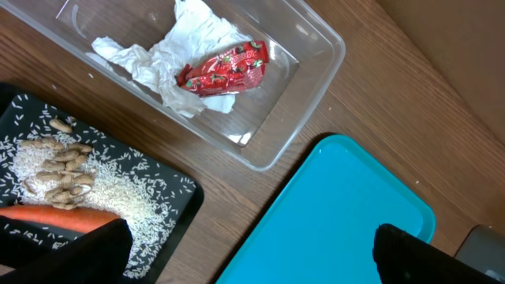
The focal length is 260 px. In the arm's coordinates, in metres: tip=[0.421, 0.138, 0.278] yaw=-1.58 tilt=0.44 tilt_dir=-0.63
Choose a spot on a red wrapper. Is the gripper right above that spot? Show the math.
Red wrapper: pixel (230, 73)
Where the gripper would land: (200, 146)
Offset right in the picture ≈ 0.032 m
Offset up in the picture ≈ 0.094 m
Picture right, in the arm's axes = (cos(yaw), sin(yaw)) = (cos(-1.58), sin(-1.58)) = (-0.009, -1.000)
Picture up, in the arm's axes = (-sin(yaw), cos(yaw)) = (1.000, -0.009)
Move = offset right * picture right + offset up * picture up = 0.032 * (-0.009, -1.000) + 0.094 * (1.000, -0.009) = (0.094, -0.033) m
Target = tip + move = (0.421, 0.138) + (0.094, -0.033) = (0.515, 0.105) m
Distance to move = sqrt(0.094^2 + (-0.033)^2) = 0.100 m
Lined up (within 0.02 m)? 0.100 >= 0.02, so no
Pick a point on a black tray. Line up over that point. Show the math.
Black tray: pixel (16, 99)
Where the gripper would land: (200, 146)
Offset right in the picture ≈ -0.216 m
Offset up in the picture ≈ 0.063 m
Picture right, in the arm's axes = (cos(yaw), sin(yaw)) = (cos(-1.58), sin(-1.58)) = (-0.009, -1.000)
Picture up, in the arm's axes = (-sin(yaw), cos(yaw)) = (1.000, -0.009)
Move = offset right * picture right + offset up * picture up = -0.216 * (-0.009, -1.000) + 0.063 * (1.000, -0.009) = (0.065, 0.215) m
Target = tip + move = (0.421, 0.138) + (0.065, 0.215) = (0.486, 0.353) m
Distance to move = sqrt(0.065^2 + 0.215^2) = 0.225 m
Already lined up (within 0.02 m)? 0.225 >= 0.02, so no
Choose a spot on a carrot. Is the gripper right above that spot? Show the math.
Carrot: pixel (81, 220)
Where the gripper would land: (200, 146)
Offset right in the picture ≈ -0.151 m
Offset up in the picture ≈ -0.088 m
Picture right, in the arm's axes = (cos(yaw), sin(yaw)) = (cos(-1.58), sin(-1.58)) = (-0.009, -1.000)
Picture up, in the arm's axes = (-sin(yaw), cos(yaw)) = (1.000, -0.009)
Move = offset right * picture right + offset up * picture up = -0.151 * (-0.009, -1.000) + (-0.088) * (1.000, -0.009) = (-0.087, 0.152) m
Target = tip + move = (0.421, 0.138) + (-0.087, 0.152) = (0.334, 0.290) m
Distance to move = sqrt((-0.087)^2 + 0.152^2) = 0.175 m
Lined up (within 0.02 m)? 0.175 >= 0.02, so no
